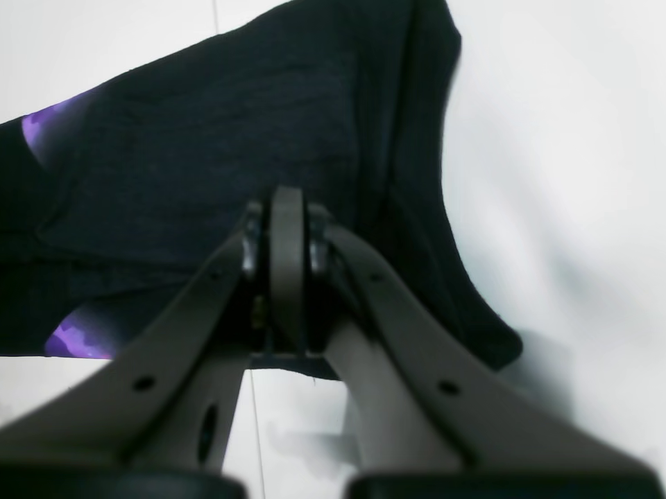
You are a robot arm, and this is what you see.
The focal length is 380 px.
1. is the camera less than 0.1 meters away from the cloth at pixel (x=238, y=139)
no
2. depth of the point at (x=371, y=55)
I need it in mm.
184 millimeters
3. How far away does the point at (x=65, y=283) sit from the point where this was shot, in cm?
24.1 centimeters
